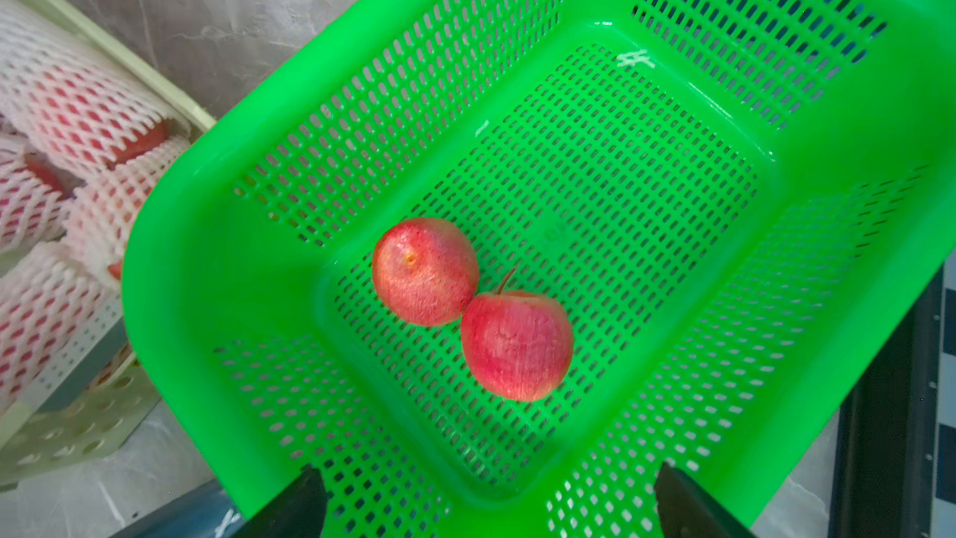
Q: Please say distance from gripper finger tip until the bare red apple seen at [424, 254]. Measure in centimetres.
A: 11.9
Q: What tool-frame translation puts the tip on the green basket seen at [725, 155], in centimetres?
A: 16.7 to the right; 5.3 up; 20.8 forward
Q: Estimate the straight-line distance from the gripper tips to the small red apple seen at [515, 324]. Measure in centimetres.
A: 9.0
